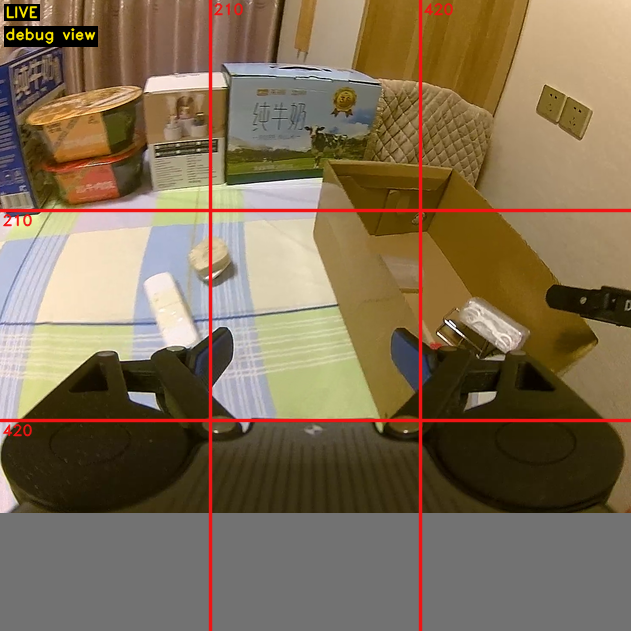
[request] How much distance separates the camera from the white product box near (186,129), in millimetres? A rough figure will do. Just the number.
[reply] 449
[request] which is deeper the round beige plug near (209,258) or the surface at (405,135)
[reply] surface at (405,135)
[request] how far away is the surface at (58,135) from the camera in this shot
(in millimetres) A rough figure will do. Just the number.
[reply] 333
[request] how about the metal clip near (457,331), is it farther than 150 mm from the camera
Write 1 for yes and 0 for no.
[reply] 1
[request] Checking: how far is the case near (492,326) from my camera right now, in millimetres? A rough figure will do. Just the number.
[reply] 313
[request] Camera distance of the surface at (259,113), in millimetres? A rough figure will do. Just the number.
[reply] 473
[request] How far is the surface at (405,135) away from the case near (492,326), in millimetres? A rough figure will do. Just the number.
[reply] 534
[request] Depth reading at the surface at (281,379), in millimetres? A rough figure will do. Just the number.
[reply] 309
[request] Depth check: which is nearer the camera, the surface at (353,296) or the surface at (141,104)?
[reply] surface at (353,296)
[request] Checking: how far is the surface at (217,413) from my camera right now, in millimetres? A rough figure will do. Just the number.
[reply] 63
